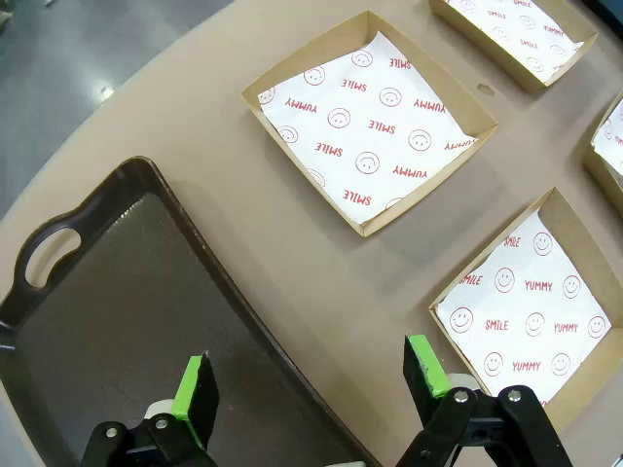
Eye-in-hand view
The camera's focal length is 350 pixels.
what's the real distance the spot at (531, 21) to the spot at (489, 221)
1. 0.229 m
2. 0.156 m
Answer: 1
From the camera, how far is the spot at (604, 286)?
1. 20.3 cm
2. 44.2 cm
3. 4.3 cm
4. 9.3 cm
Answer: 1
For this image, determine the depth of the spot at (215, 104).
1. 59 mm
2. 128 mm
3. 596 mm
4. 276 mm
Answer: 4
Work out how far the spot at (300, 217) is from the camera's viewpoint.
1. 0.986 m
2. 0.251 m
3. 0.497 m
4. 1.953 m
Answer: 2
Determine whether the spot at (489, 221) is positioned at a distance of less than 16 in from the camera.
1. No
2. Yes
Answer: 2
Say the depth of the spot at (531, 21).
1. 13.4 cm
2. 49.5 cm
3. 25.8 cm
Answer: 3
